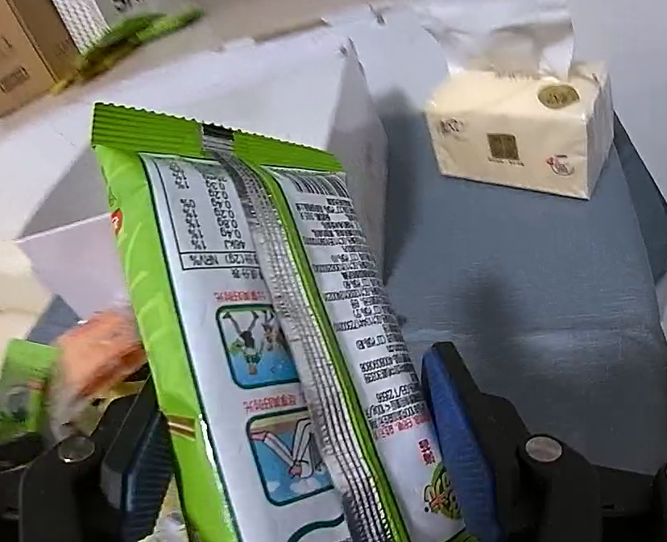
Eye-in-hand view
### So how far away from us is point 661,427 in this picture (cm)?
21.2 cm

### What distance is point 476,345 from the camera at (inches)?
11.6 in

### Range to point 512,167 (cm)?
35.6 cm

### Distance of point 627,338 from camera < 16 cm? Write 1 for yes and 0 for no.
0

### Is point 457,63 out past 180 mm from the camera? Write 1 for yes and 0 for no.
1

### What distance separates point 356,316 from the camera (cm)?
11.6 cm

